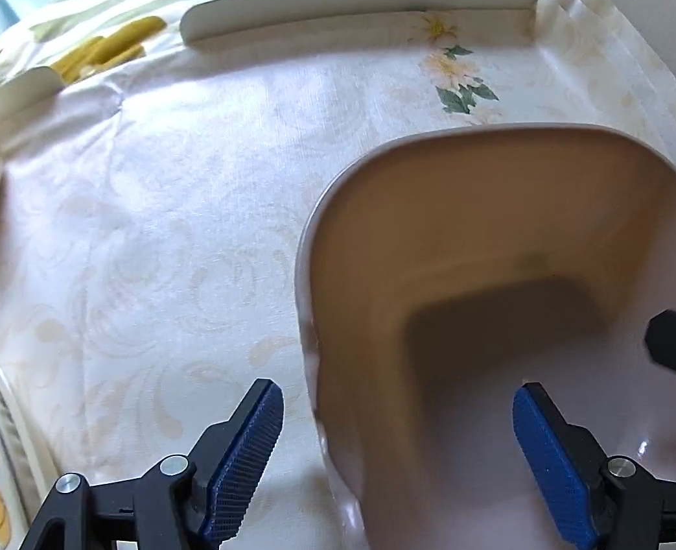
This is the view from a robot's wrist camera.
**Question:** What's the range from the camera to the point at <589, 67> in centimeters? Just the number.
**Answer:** 19.0

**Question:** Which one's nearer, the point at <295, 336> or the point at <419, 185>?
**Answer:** point at <419, 185>

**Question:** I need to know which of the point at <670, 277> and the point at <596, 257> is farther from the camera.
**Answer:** point at <596, 257>

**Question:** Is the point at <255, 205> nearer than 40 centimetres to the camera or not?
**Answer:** yes

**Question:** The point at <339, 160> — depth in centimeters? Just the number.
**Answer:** 18.3

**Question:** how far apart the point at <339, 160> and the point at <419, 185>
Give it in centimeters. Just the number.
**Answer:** 7.2

